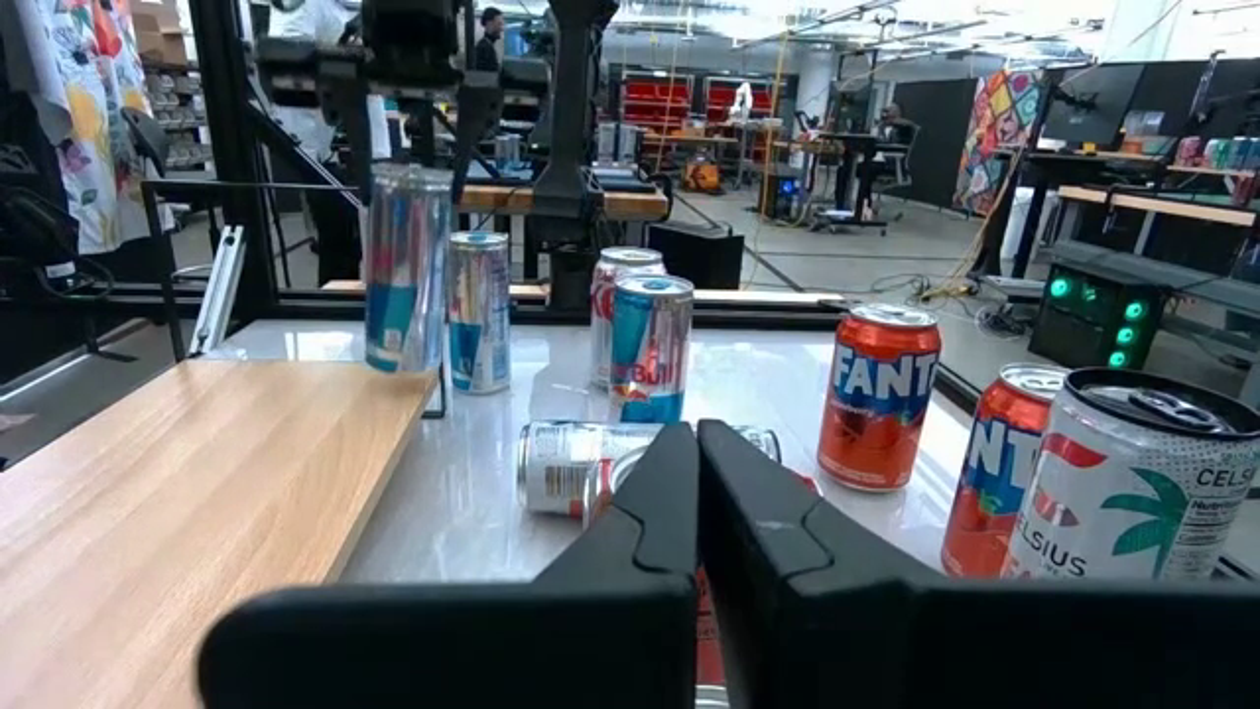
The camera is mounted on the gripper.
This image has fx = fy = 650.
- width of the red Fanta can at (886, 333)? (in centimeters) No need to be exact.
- It measures about 6 cm.
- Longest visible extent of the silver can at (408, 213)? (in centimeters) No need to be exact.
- Maybe 14 cm.
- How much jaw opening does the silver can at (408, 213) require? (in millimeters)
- Approximately 51 mm.
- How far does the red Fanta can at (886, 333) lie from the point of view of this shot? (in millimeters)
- The depth is 411 mm.
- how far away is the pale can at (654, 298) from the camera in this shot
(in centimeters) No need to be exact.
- Estimated at 42 cm.
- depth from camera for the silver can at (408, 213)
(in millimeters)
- Roughly 414 mm.
